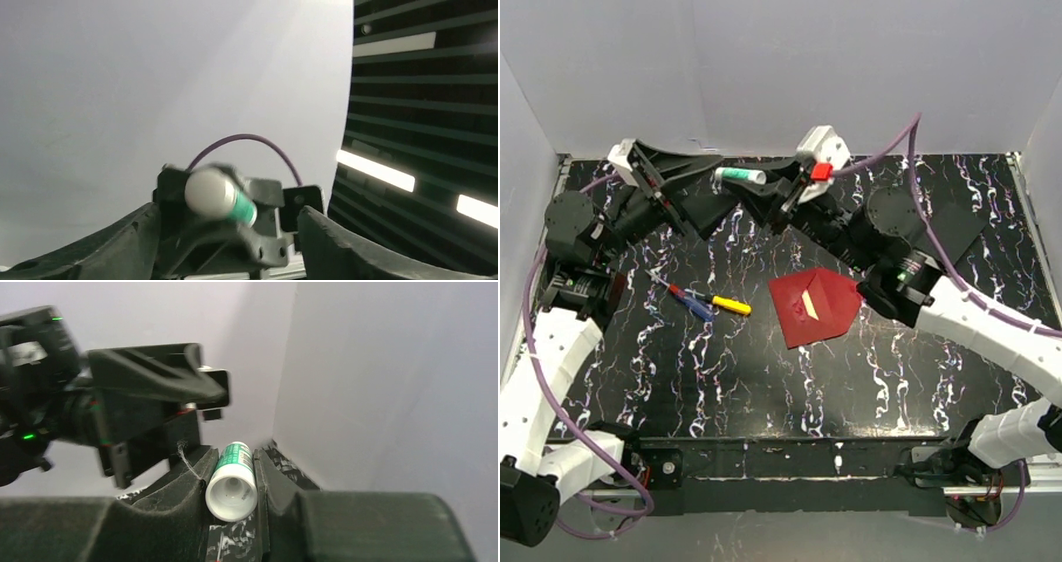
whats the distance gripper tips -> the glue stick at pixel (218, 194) roughly 0.5 inches
